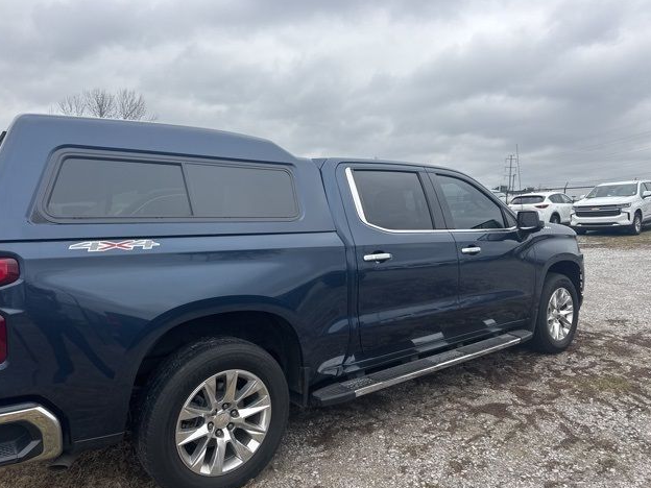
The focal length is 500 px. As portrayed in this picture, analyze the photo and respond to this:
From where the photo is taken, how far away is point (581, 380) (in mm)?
4244

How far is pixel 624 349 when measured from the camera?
5027 mm

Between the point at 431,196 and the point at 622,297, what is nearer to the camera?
the point at 431,196

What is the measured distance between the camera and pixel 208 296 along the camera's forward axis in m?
2.50

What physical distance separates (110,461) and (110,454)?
86 mm

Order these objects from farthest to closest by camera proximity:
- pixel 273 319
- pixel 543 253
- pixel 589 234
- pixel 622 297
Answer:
pixel 589 234 > pixel 622 297 > pixel 543 253 > pixel 273 319

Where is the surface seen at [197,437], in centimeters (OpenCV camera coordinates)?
(-65, 99, 253)

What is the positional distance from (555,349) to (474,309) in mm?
1503

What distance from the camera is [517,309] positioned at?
4.41 meters

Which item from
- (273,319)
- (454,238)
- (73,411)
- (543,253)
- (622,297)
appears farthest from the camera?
(622,297)

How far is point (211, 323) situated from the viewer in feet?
9.05

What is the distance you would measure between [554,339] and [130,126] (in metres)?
4.27

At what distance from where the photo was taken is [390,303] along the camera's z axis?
3.34 meters

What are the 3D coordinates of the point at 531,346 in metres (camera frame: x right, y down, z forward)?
(2.04, 1.02, 4.93)

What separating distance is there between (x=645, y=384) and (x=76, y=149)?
4.53 meters

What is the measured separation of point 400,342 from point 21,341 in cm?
228

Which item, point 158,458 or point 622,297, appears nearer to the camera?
point 158,458

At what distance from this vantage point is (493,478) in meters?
2.85

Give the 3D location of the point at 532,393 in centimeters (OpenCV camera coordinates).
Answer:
(166, 120, 399)

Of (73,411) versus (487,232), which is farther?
(487,232)

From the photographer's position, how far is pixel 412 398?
3916mm

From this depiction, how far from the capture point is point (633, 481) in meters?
2.81

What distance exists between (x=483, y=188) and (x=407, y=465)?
2532 millimetres
